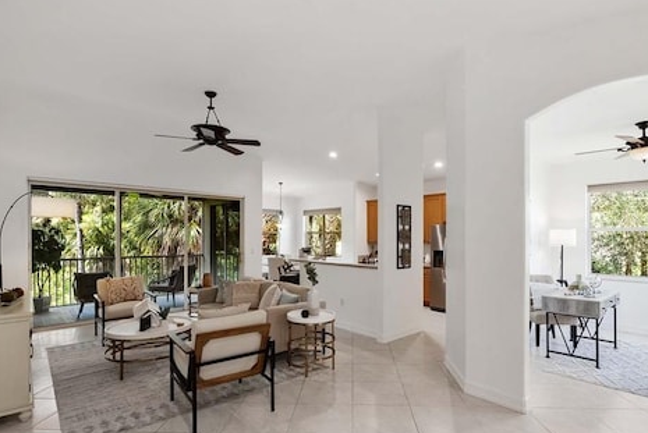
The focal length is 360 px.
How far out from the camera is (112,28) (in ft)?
9.97

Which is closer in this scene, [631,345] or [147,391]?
[147,391]

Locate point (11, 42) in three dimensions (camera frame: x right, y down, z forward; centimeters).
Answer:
(-278, -155, 334)

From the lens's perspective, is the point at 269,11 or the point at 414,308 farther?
the point at 414,308

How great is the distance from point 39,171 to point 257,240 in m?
3.54

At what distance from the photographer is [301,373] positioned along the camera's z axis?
362 centimetres

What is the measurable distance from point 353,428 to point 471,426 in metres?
0.89

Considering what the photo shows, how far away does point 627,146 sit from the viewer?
15.3 ft

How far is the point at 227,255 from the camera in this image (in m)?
7.26

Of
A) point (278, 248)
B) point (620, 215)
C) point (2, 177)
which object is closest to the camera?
point (2, 177)

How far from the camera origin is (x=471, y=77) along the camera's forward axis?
320 centimetres

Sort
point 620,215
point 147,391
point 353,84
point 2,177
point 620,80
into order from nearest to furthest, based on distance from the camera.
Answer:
point 620,80 → point 147,391 → point 353,84 → point 2,177 → point 620,215

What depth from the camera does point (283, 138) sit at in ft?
20.2

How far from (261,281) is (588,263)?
5.66 m

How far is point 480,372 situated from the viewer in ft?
9.99

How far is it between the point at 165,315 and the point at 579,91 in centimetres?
458

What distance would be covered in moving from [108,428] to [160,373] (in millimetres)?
1040

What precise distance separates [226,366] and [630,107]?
196 inches

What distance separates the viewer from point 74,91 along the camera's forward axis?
4455 mm

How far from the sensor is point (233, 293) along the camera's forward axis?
15.5 feet

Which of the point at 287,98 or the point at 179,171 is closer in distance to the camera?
the point at 287,98

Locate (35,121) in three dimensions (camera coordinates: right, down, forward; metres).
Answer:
(-3.90, -1.28, 5.04)

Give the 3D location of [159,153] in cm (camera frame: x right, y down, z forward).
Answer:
(-273, -104, 609)
